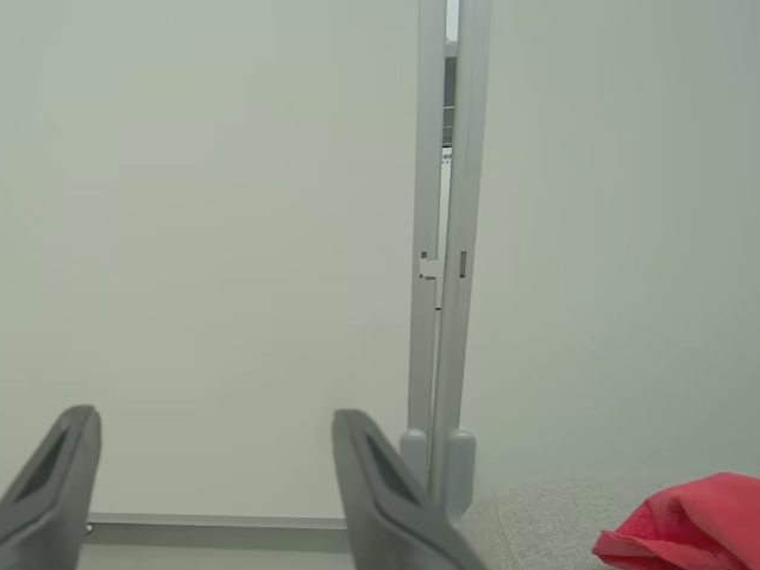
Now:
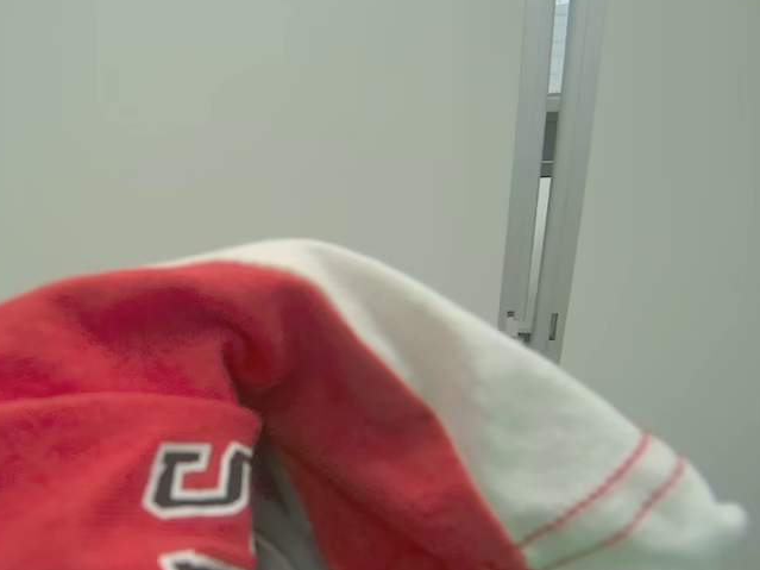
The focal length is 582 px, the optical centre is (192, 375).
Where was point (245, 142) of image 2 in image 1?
[162, 102]
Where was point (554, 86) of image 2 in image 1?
[451, 33]
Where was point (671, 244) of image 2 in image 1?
[564, 180]
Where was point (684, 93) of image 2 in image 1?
[569, 35]
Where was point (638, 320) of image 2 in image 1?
[539, 254]
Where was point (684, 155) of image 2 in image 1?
[572, 94]
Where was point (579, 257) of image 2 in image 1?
[483, 197]
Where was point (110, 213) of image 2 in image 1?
[34, 181]
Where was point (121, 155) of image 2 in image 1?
[41, 121]
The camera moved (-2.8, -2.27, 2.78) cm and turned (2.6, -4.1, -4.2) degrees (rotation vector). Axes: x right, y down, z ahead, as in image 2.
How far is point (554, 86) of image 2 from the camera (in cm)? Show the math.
Same point in image 1: (451, 33)
Lens distortion: too large to triangulate
Depth by eye ≈ 66.5 cm
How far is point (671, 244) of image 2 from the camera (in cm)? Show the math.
Same point in image 1: (564, 180)
Lens distortion: too large to triangulate
Depth by eye ≈ 66.8 cm
